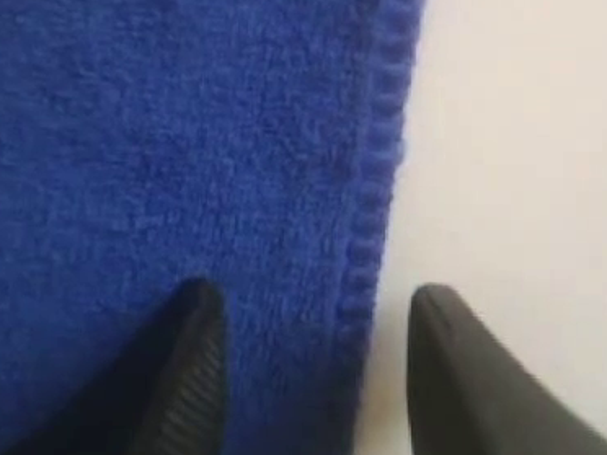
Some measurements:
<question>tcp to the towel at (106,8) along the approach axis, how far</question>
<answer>Approx. 2.9cm.</answer>
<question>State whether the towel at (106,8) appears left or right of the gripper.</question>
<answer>Left.</answer>
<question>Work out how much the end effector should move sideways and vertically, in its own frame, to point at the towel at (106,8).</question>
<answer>Left by 3.3cm, up by 4.4cm.</answer>
